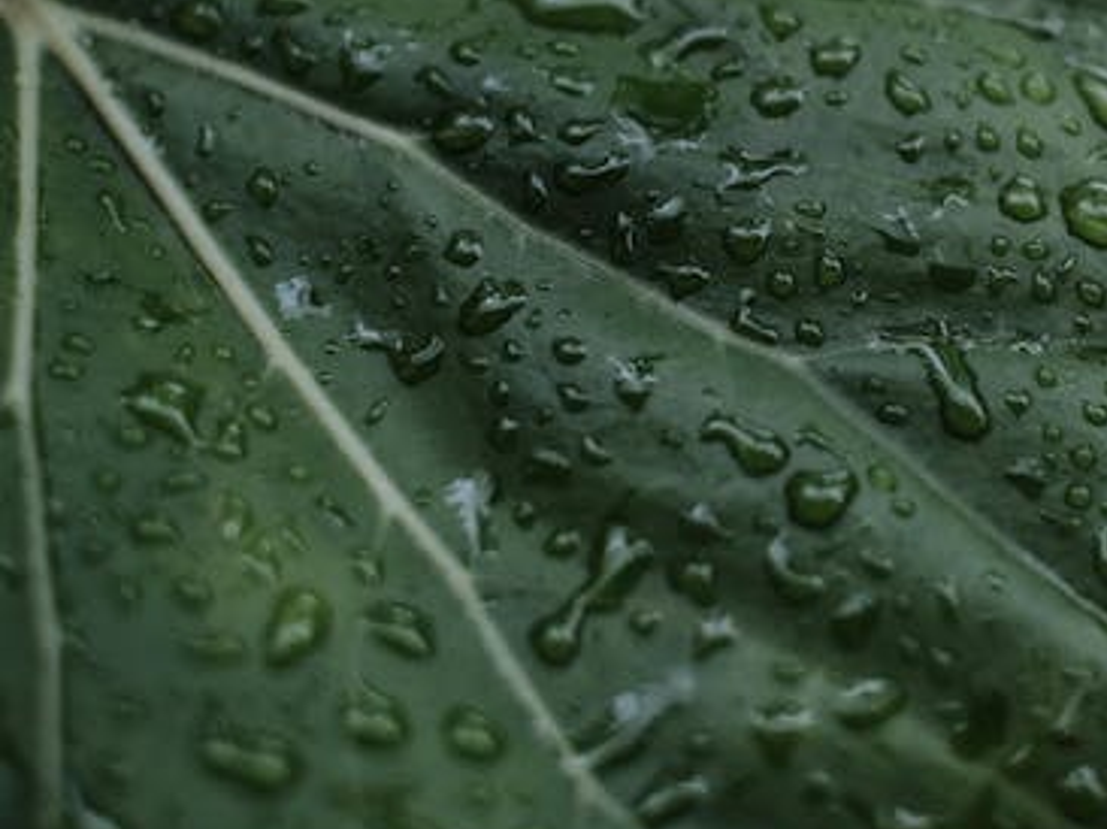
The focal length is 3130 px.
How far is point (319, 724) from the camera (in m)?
0.212
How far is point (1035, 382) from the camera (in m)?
0.233
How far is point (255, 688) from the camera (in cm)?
21.2
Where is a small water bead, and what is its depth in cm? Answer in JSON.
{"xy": [594, 594], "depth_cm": 22.1}
